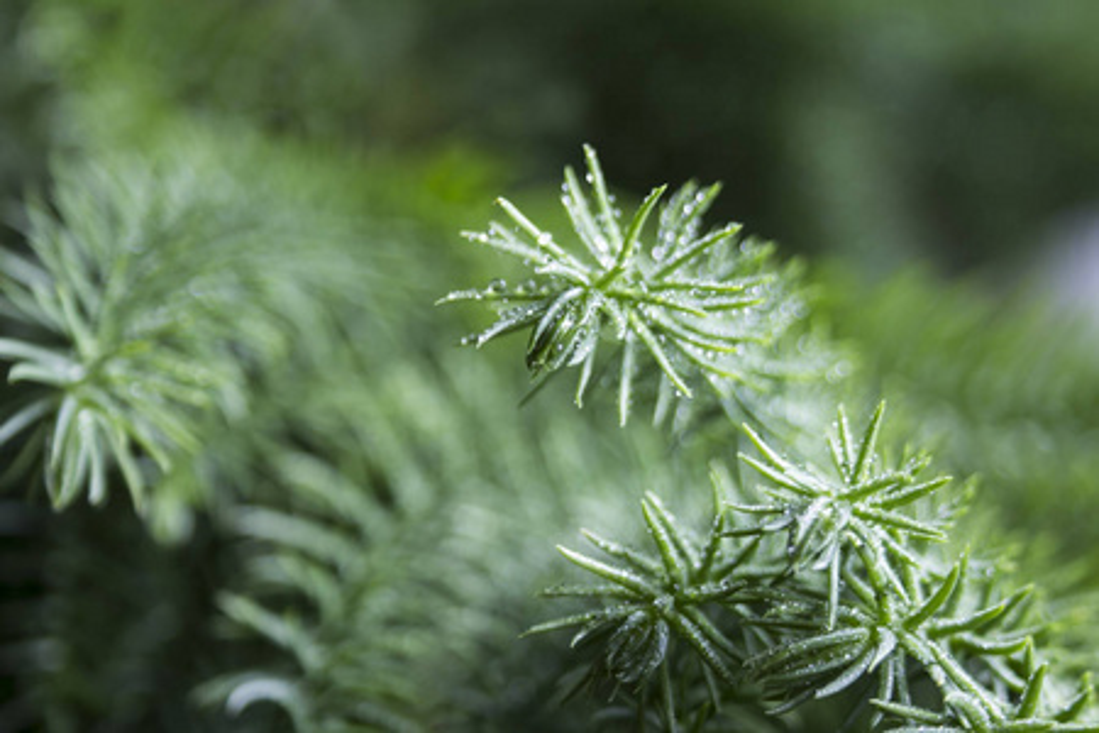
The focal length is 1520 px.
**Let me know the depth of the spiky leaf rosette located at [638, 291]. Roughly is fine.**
About 0.17 metres.

